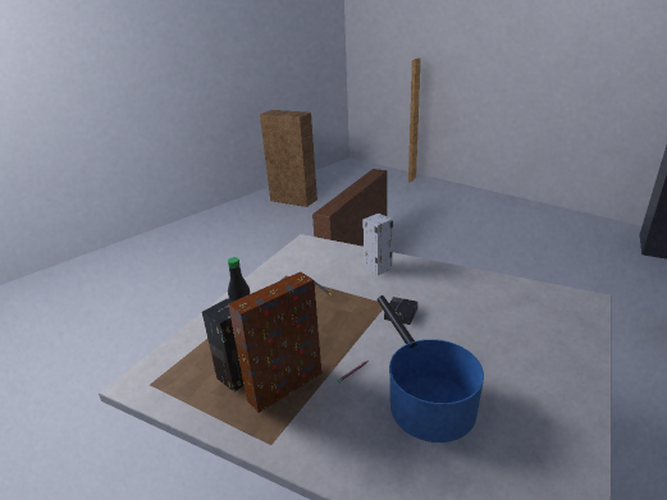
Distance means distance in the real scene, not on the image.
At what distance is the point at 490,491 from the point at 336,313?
651 millimetres

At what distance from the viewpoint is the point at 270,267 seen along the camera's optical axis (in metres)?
1.64

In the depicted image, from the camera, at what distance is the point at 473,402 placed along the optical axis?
3.047 ft

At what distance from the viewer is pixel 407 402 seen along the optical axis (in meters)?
0.94

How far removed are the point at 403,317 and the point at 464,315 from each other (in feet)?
0.60

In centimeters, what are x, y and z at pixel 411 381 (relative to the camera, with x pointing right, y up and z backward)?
(19.1, -32.3, -111.1)

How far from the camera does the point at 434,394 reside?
1.07 metres

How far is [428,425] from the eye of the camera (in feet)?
3.08

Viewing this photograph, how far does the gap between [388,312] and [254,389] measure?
0.37 metres

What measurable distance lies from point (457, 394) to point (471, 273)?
56.9 centimetres

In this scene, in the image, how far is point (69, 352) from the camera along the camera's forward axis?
246.3cm

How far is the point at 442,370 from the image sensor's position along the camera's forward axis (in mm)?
1105

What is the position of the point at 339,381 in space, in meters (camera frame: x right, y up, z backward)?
(0.017, -0.325, -1.123)

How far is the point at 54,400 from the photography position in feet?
7.08

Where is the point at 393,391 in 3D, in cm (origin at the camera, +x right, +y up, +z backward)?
(13.0, -30.6, -98.0)

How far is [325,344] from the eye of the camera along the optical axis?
125.6cm

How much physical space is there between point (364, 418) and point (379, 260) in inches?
24.38

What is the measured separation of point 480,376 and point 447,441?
154 millimetres
